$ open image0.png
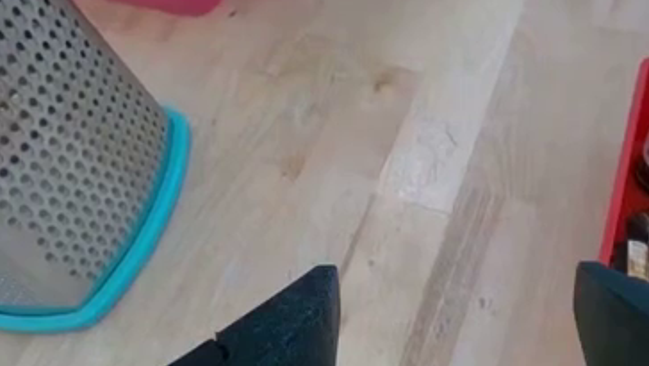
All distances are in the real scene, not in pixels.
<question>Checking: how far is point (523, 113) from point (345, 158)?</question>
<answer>0.115 m.</answer>
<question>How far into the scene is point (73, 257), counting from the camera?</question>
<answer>0.300 m.</answer>
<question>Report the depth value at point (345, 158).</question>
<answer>0.352 m.</answer>
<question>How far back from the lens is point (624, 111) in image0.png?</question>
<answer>0.339 m.</answer>
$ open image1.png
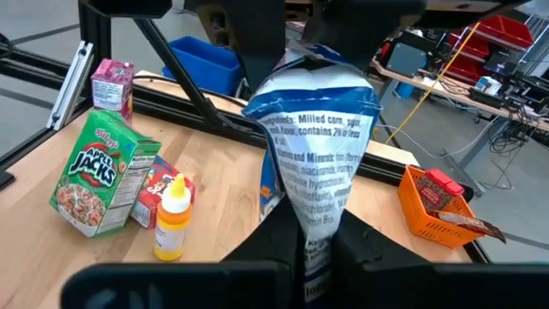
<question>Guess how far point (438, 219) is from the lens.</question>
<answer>0.462 m.</answer>
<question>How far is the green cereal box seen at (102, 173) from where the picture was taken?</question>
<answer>0.295 m.</answer>
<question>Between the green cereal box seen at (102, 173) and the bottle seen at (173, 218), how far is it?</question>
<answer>0.092 m.</answer>
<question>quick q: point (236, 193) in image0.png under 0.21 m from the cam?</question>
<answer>No.</answer>
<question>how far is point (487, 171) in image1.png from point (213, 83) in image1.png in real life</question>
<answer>3.059 m.</answer>
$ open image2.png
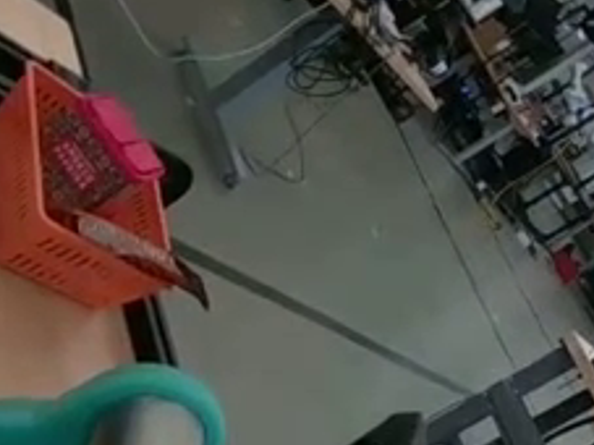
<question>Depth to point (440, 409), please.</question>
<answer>3.693 m.</answer>
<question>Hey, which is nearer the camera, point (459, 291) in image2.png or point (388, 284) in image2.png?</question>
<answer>Point (388, 284) in image2.png.</answer>
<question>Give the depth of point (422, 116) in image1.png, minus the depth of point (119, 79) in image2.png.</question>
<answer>0.941 m.</answer>
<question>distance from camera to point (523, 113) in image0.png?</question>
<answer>0.348 m.</answer>
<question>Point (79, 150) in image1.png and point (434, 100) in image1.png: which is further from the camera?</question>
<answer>Point (434, 100) in image1.png.</answer>
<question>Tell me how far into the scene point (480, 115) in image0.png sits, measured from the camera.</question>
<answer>0.352 m.</answer>
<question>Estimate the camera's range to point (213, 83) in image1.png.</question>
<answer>2.080 m.</answer>
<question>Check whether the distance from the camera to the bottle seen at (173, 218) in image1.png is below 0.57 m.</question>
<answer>Yes.</answer>
